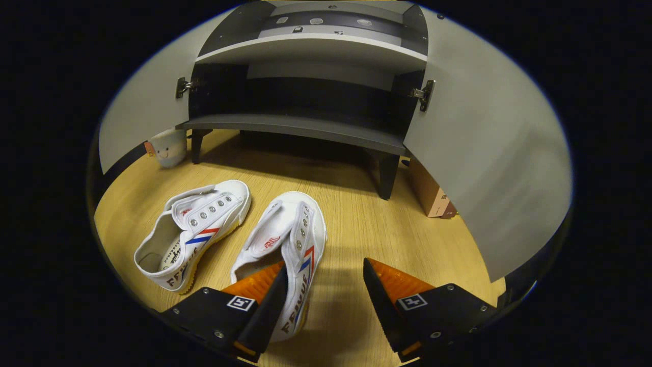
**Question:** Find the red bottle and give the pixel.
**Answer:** This image doesn't seem to have a red bottle in it.

**Question:** Taking depth into account, what's the distance between the shoe cabinet at pixel column 305, row 125 and the spot at pixel column 447, row 244, in inches? Reply in plain English.
**Answer:** Straight line: 14.8 inches.

**Question:** Point to a wooden floor.
**Answer:** column 356, row 214

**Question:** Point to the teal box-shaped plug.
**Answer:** I don't see the teal box-shaped plug anywhere in the frame.

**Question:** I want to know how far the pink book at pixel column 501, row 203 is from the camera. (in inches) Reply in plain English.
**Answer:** I can't answer that: there isn't a pink book in the photo.

